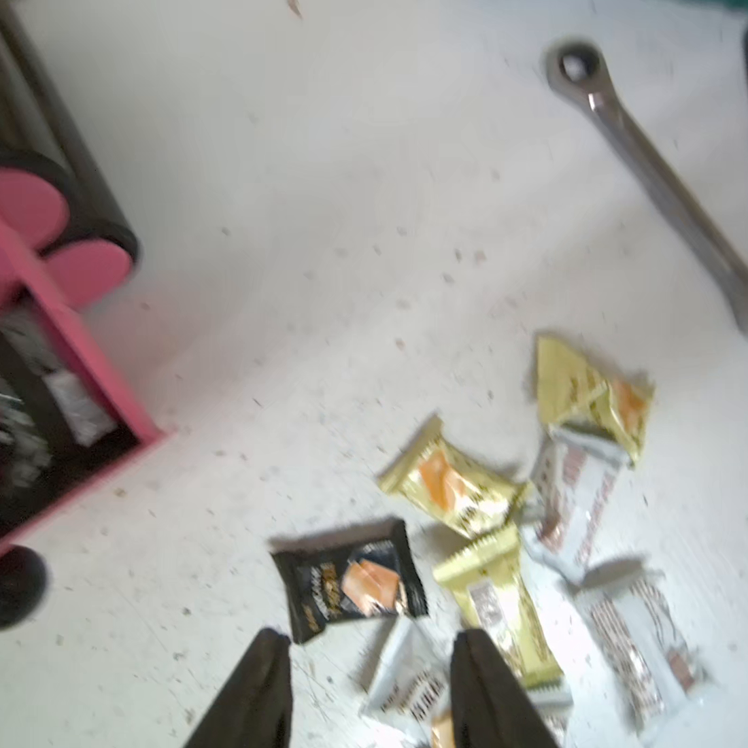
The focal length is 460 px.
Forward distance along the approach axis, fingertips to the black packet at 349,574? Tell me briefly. Around 0.128 m forward.
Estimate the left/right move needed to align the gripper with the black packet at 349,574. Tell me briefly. Maybe 0.013 m to the left.
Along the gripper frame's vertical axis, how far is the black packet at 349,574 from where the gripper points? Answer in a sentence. It's 0.118 m down in the gripper's frame.
